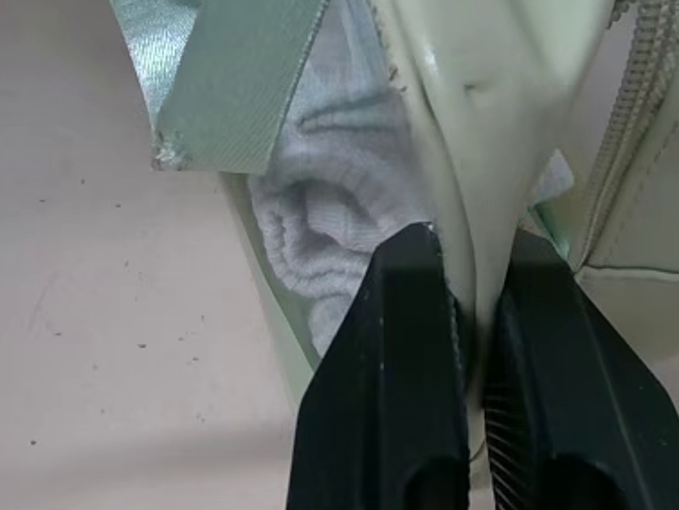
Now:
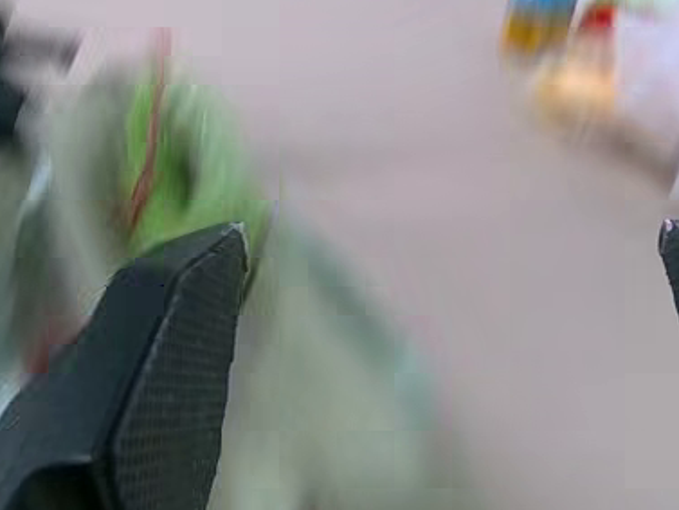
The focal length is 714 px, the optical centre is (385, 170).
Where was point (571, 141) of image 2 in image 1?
out of view
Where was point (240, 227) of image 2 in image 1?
moved
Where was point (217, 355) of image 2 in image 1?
on the gripper
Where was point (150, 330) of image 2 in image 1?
on the gripper
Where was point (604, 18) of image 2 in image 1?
out of view
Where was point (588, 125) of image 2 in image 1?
out of view
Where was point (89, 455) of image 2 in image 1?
on the gripper
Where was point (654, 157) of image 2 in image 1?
out of view
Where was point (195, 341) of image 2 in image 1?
on the gripper
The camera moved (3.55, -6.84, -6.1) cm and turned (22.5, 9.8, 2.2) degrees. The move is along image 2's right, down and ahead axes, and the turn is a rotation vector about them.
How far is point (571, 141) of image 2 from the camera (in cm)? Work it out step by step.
Match in image 1: out of view, so can't triangulate
Estimated depth: about 53.9 cm
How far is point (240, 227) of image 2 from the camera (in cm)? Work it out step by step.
Match in image 1: it moved, so can't triangulate
Estimated depth: about 10.7 cm
